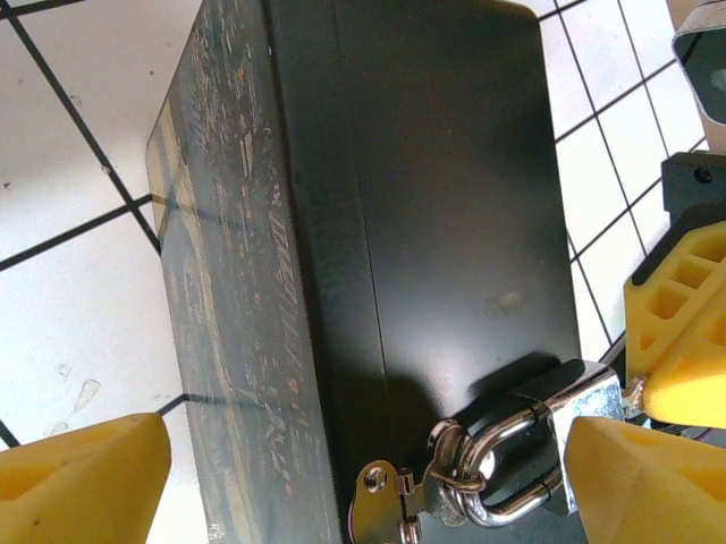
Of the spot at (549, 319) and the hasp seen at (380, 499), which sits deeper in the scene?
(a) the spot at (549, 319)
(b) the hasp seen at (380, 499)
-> a
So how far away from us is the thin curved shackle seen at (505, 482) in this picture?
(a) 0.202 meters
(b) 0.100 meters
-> b
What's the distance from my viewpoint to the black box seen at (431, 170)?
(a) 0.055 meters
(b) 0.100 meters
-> b
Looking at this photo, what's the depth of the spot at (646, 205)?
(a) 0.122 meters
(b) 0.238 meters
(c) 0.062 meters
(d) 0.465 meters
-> d
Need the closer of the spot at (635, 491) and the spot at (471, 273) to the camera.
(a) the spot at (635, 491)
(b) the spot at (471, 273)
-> a
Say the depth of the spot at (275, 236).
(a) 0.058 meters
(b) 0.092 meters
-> b
